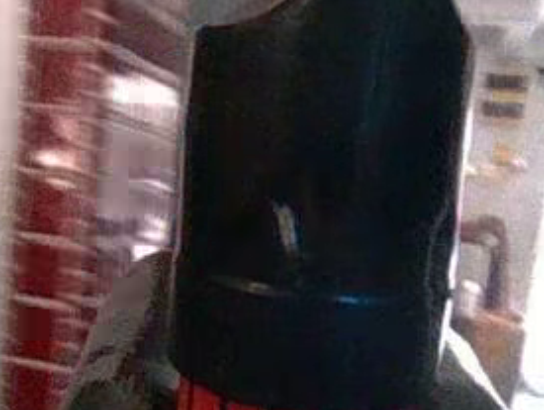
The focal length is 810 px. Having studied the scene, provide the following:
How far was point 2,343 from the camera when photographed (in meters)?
0.60

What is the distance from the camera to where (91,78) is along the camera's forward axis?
1.916 feet

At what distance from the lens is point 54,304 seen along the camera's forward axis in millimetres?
590

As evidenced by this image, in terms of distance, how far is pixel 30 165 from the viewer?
59.5 centimetres

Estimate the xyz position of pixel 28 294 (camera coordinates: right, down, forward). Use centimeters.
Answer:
(-18.3, 6.7, 59.5)

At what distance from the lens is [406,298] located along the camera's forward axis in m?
0.06

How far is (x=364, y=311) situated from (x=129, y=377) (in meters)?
0.03

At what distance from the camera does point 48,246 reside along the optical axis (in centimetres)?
59.2

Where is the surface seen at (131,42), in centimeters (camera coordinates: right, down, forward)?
(-10.6, -12.1, 62.3)

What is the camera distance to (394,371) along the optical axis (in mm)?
61

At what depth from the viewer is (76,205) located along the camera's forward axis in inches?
22.97

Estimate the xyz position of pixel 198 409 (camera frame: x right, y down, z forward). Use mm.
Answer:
(-6, 16, 63)

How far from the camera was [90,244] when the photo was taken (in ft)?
1.93

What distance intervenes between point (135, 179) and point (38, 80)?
106 millimetres
